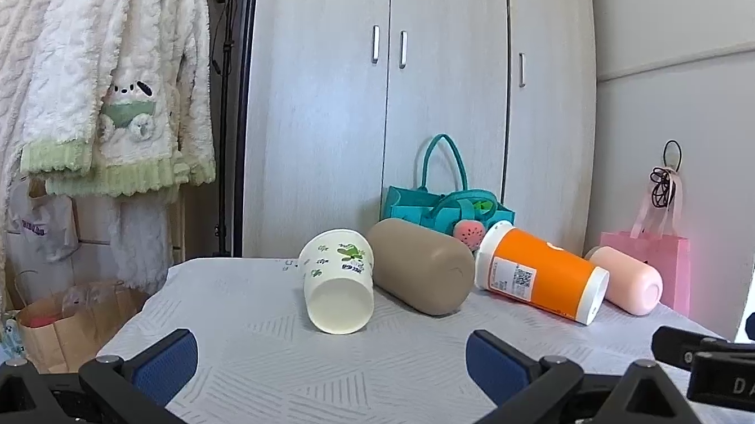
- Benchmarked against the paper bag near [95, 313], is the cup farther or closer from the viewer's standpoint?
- closer
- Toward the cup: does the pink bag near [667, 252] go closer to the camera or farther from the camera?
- closer
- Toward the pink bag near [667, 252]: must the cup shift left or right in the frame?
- right
